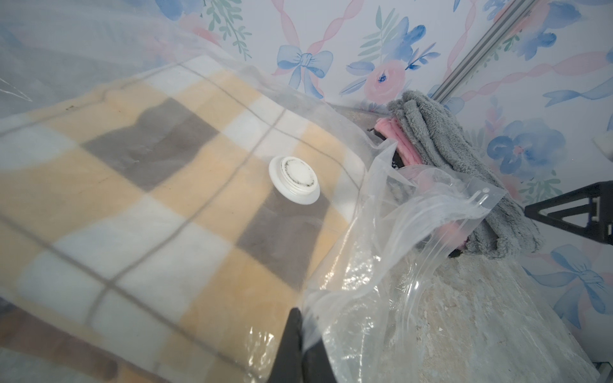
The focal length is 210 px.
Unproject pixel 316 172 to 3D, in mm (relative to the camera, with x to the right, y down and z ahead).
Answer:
(16, -24, 238)

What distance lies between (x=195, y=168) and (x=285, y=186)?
0.261ft

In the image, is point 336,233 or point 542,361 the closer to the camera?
point 336,233

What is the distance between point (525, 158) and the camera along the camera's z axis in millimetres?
564

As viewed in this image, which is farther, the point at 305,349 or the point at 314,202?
the point at 314,202

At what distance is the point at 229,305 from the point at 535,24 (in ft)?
2.87

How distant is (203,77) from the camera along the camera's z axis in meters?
0.26

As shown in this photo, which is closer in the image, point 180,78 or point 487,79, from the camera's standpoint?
point 180,78

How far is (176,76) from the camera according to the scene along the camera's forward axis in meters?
0.24

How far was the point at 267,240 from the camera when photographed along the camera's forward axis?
0.559 ft

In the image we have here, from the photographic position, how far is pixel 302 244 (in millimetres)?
182

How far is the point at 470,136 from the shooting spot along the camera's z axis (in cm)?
67.1

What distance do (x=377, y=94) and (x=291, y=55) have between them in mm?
306

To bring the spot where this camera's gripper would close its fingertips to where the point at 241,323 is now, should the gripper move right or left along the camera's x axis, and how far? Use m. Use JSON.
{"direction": "left", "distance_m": 0.036}

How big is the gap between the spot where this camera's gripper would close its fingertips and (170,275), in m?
0.09

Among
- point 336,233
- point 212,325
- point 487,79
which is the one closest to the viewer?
point 212,325

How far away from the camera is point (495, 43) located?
1.960 feet

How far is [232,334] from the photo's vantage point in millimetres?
121

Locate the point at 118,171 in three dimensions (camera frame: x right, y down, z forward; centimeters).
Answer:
(-13.5, -1.7, 15.8)

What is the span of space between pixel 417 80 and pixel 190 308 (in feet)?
2.60

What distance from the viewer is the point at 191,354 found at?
10.9 cm

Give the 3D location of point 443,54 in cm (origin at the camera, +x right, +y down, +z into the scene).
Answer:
(40.8, -38.1, 61.8)

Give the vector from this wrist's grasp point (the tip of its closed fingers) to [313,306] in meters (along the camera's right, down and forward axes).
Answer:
(0.007, 0.021, 0.052)

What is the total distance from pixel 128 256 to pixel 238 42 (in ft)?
1.50

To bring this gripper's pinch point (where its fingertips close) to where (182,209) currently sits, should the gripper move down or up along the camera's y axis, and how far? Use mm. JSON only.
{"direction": "up", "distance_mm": 40}

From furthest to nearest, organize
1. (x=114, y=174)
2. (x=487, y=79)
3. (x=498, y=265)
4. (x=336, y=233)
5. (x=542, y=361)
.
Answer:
1. (x=487, y=79)
2. (x=498, y=265)
3. (x=542, y=361)
4. (x=336, y=233)
5. (x=114, y=174)
